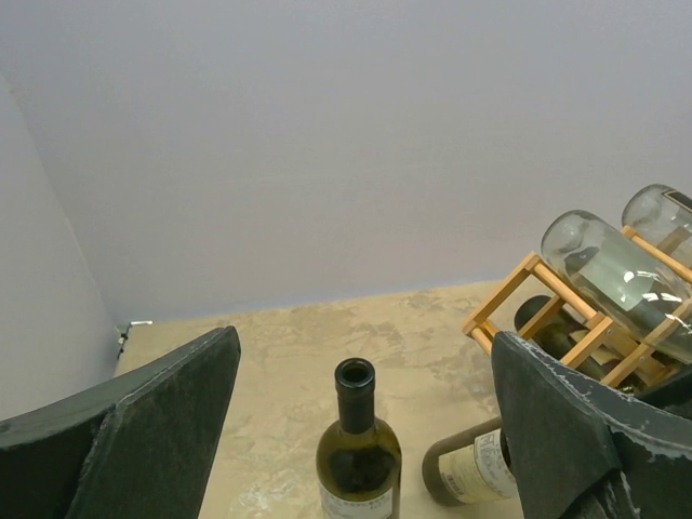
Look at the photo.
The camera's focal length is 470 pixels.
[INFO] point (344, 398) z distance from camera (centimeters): 34
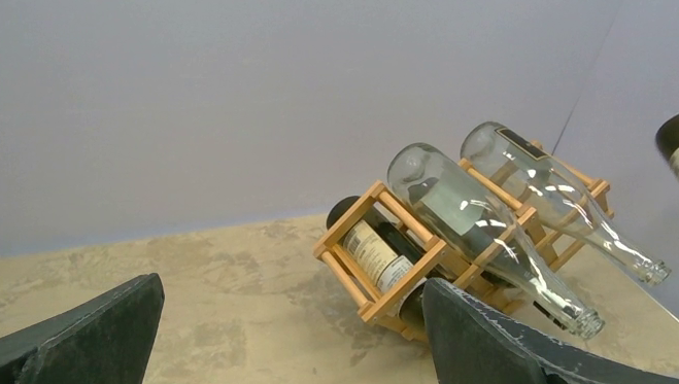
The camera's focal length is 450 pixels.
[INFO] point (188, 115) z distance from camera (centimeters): 69
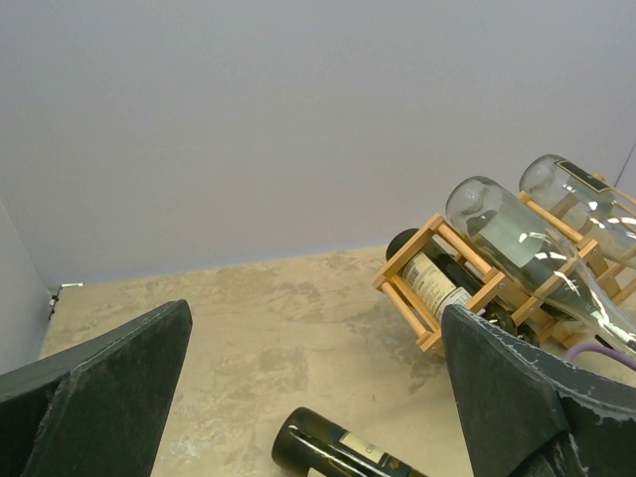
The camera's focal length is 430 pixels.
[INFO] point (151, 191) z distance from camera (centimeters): 72
